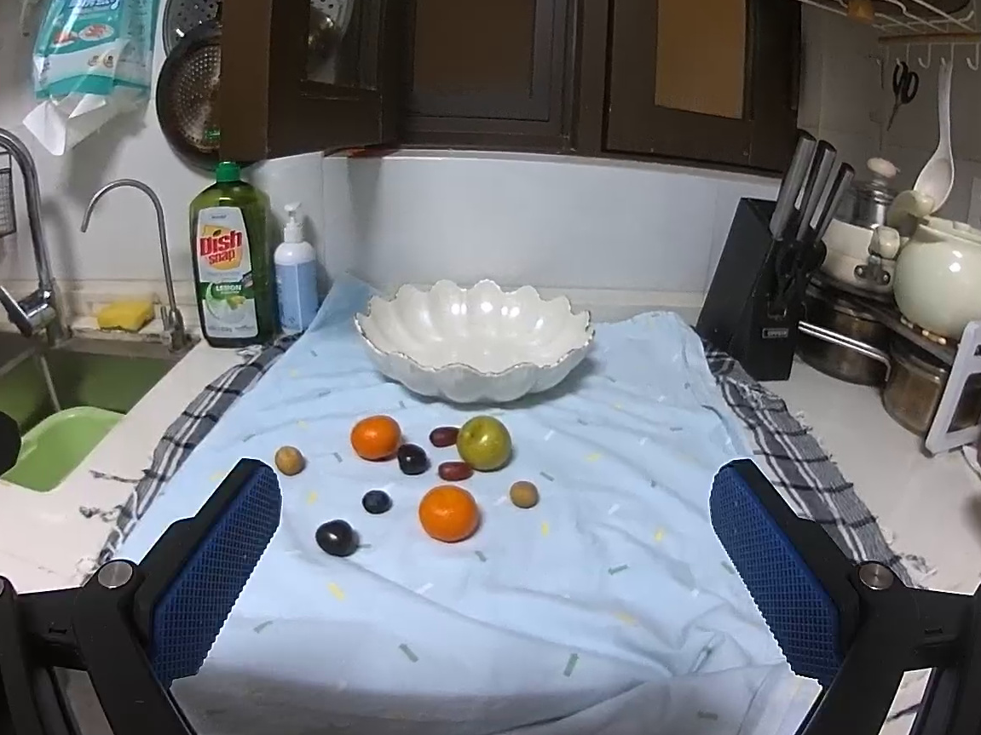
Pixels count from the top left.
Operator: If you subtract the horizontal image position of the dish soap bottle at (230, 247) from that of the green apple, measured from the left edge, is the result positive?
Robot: yes
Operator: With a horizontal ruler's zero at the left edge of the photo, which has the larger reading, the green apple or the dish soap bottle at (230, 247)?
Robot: the green apple
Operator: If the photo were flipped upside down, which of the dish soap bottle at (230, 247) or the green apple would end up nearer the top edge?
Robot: the green apple
